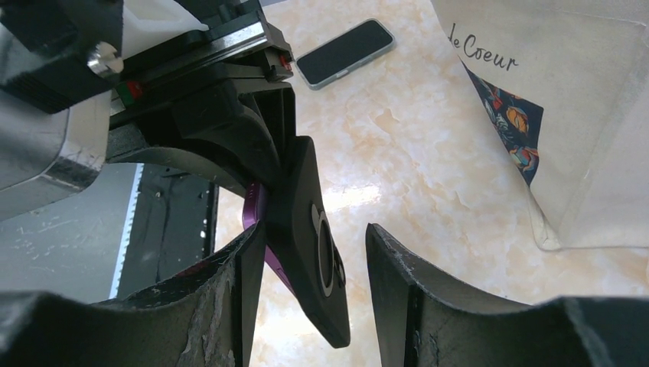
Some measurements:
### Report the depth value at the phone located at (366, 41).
About 51.4 centimeters

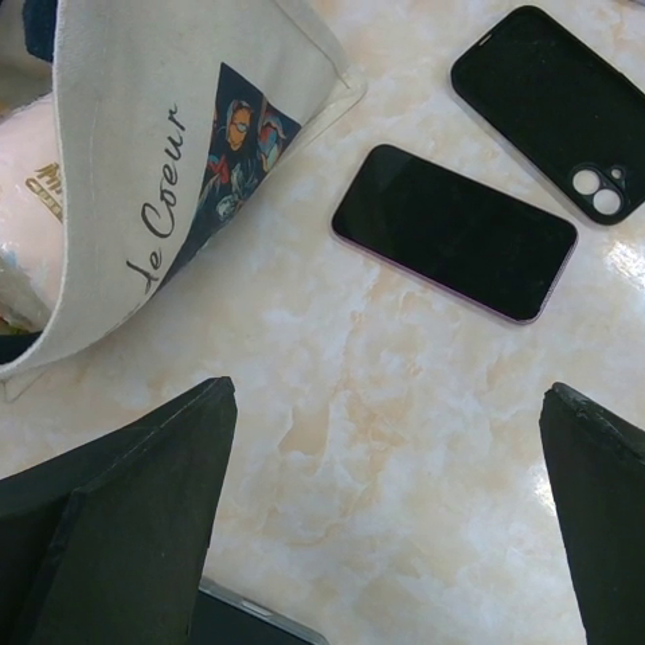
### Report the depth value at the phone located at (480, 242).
About 36.4 centimeters

